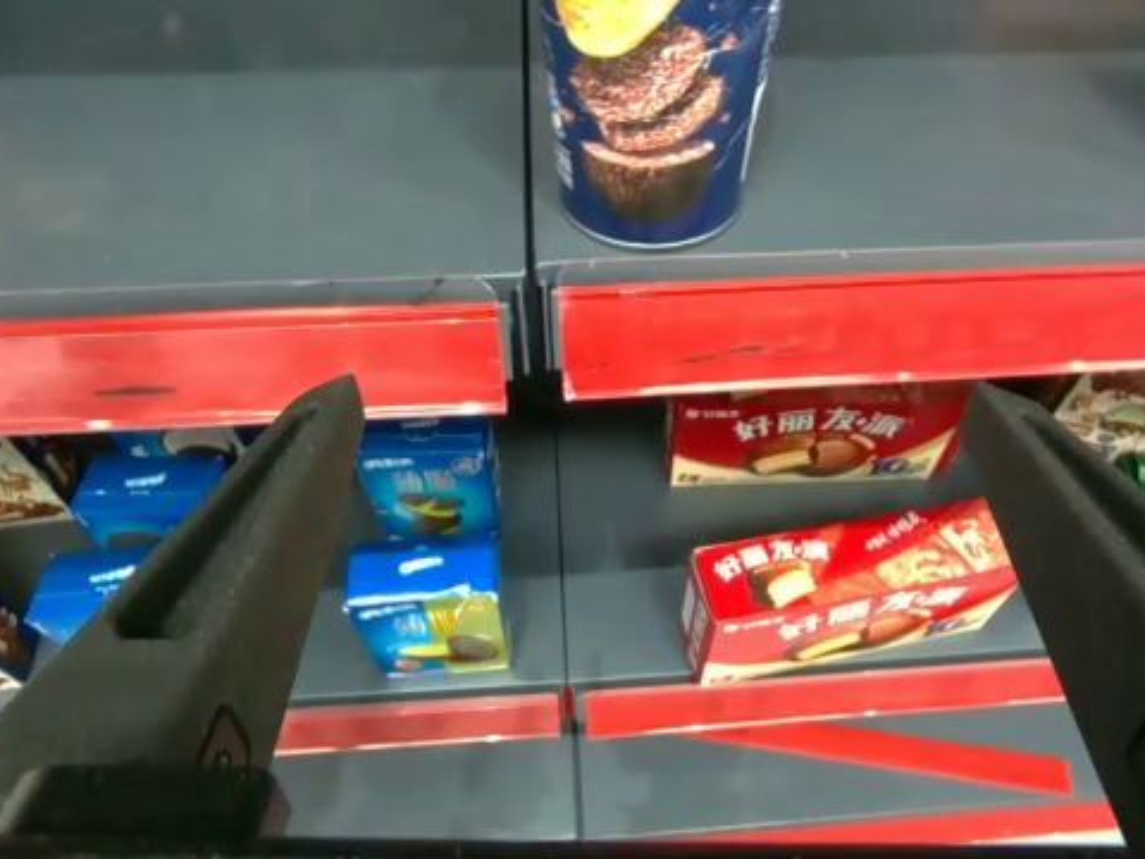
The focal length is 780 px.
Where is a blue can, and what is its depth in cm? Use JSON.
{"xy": [654, 60], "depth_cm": 21.4}
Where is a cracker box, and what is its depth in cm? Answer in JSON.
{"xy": [802, 597], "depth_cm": 50.4}
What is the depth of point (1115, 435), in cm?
61.7
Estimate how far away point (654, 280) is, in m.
0.261
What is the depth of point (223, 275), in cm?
26.3
